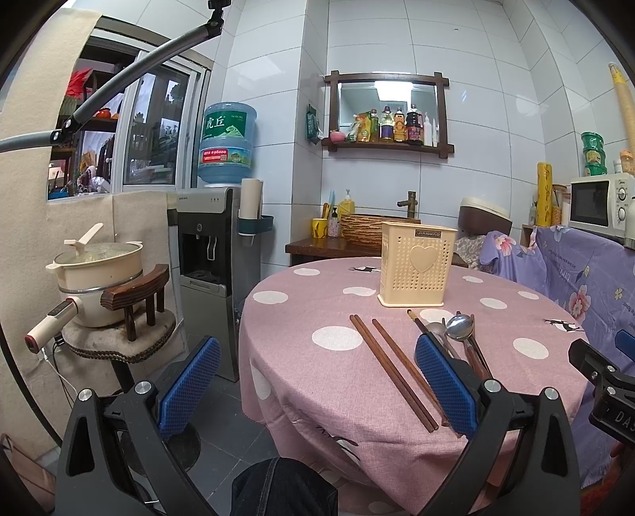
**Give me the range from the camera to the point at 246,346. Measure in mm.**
About 340 mm.

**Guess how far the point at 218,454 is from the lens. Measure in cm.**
I'd say 67.1 cm.

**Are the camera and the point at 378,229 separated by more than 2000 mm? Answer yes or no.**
No.

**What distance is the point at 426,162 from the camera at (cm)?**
The camera is 120.5 cm from the point at 426,162.

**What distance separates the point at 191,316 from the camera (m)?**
Looks like 1.083 m.

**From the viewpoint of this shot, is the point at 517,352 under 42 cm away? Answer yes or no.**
Yes.

